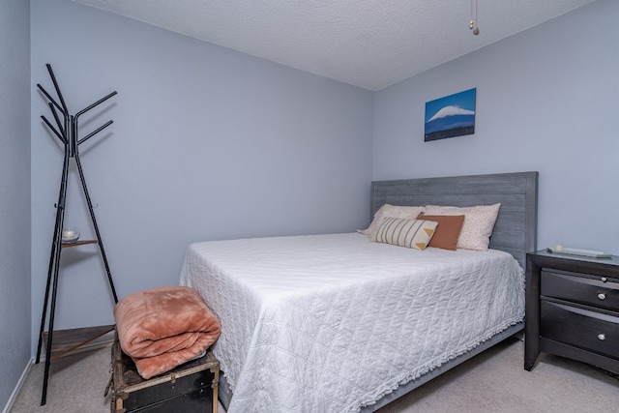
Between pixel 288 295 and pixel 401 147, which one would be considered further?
pixel 401 147

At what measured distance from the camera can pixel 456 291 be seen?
177cm

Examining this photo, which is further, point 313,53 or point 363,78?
point 363,78

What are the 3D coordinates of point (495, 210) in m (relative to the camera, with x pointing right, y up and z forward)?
(1.51, -0.03, 2.40)

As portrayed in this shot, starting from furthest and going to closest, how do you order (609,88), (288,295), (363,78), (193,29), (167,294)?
(363,78) > (193,29) > (609,88) > (167,294) > (288,295)

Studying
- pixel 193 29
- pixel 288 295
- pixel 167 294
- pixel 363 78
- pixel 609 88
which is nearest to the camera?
pixel 288 295

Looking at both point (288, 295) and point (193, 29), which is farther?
point (193, 29)

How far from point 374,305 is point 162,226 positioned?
6.15 feet

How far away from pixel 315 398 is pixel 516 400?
1257mm

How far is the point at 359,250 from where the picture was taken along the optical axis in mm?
2178

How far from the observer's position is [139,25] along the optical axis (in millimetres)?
2320

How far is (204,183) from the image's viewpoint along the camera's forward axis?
103 inches

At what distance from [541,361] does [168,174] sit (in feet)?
10.3

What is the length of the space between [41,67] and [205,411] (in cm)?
241

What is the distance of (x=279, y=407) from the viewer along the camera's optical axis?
1.08 metres

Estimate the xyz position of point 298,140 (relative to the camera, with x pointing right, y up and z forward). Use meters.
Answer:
(-0.12, 0.70, 3.15)

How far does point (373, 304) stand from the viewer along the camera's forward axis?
140 centimetres

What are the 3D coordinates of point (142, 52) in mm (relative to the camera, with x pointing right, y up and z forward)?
(-1323, 1219, 2342)

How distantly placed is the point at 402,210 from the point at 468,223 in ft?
2.07

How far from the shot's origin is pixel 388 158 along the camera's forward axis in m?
3.57

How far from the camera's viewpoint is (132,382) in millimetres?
1226

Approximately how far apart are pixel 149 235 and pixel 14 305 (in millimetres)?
880

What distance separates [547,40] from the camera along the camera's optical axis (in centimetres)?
226
